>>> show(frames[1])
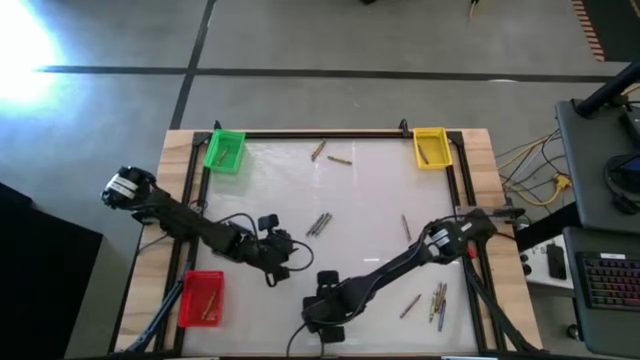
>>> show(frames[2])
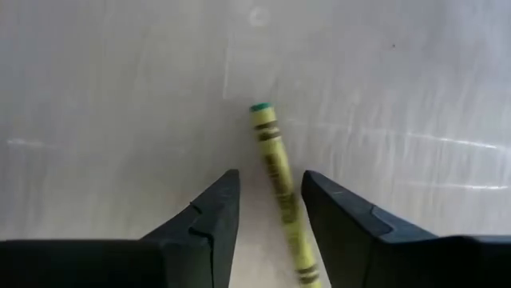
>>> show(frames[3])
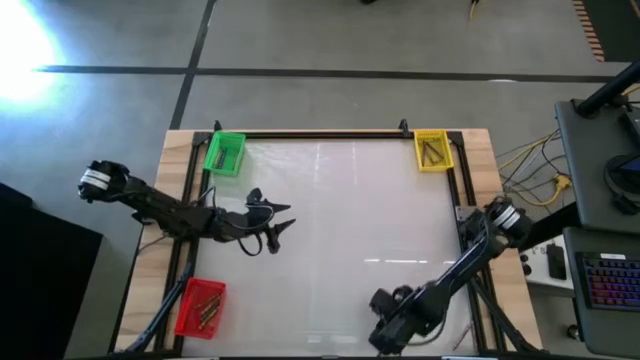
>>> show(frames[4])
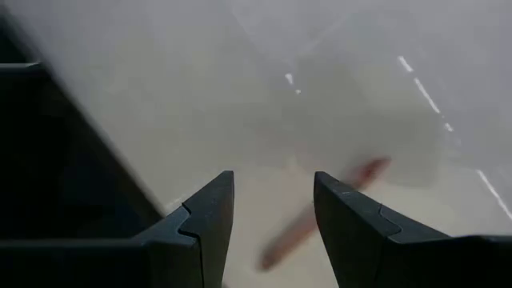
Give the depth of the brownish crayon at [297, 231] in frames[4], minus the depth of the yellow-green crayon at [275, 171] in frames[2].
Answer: 0.053 meters
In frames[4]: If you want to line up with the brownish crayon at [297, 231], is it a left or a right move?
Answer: right
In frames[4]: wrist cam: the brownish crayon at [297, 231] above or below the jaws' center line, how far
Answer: down 0.042 meters
